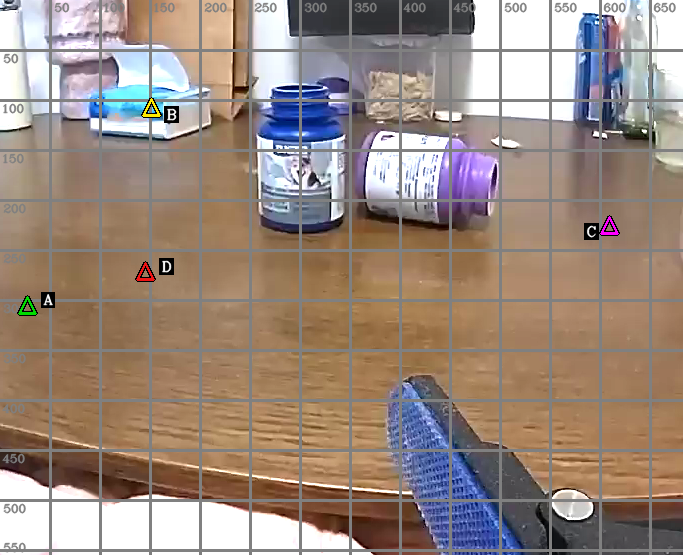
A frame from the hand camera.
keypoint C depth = 46.6 cm
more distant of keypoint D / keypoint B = keypoint B
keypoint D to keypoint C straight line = 35.7 cm
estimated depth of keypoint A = 31.8 cm
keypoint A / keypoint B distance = 45.5 cm
